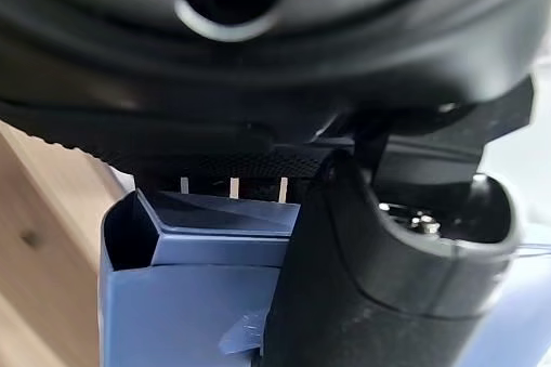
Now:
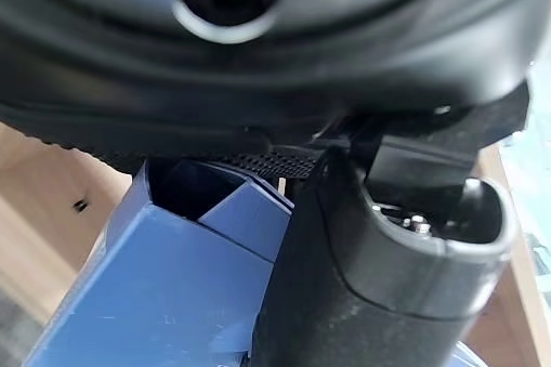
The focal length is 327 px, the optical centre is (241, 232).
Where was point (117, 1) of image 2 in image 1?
on the gripper
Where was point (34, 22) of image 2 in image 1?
on the gripper
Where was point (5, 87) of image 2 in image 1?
on the gripper
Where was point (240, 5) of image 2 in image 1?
on the gripper
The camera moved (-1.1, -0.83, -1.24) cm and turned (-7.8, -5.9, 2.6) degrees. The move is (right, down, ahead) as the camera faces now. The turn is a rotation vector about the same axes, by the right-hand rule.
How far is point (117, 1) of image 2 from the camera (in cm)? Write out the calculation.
Same point in image 1: it moves with the camera, so can't triangulate
Estimated depth ≈ 4.1 cm
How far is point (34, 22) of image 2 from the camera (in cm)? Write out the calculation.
Same point in image 1: it moves with the camera, so can't triangulate
Estimated depth ≈ 4.3 cm
